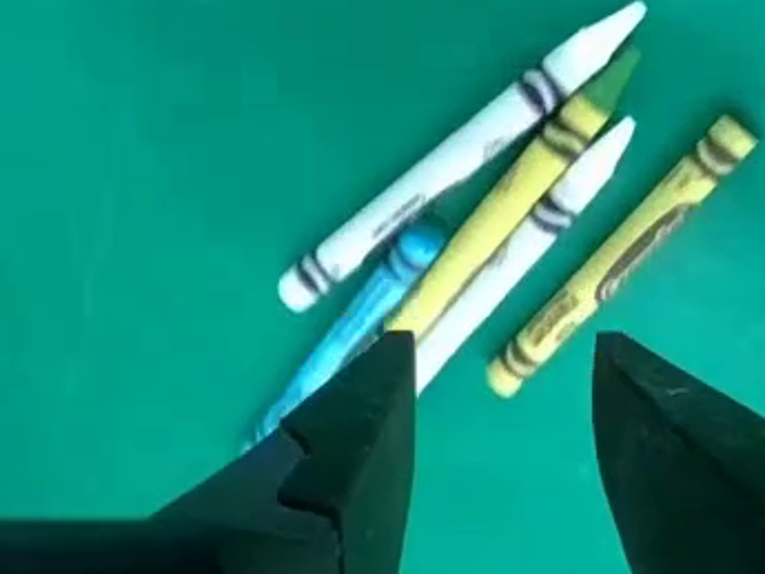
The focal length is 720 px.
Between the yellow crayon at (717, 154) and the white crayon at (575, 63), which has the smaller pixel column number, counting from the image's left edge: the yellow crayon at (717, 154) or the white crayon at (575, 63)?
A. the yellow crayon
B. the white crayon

B. the white crayon

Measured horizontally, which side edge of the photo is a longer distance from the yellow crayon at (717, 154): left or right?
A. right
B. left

B. left

